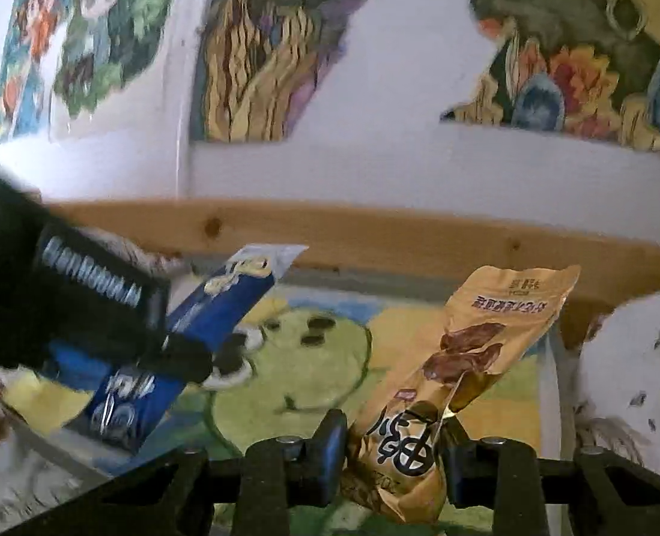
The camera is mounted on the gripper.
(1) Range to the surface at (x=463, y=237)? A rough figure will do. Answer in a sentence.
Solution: From the lens, the surface at (x=463, y=237) is about 14 inches away.
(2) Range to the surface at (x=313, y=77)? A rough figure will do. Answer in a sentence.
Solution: From the lens, the surface at (x=313, y=77) is about 17 inches away.
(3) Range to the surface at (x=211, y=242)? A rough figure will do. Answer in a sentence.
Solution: From the lens, the surface at (x=211, y=242) is about 17 inches away.
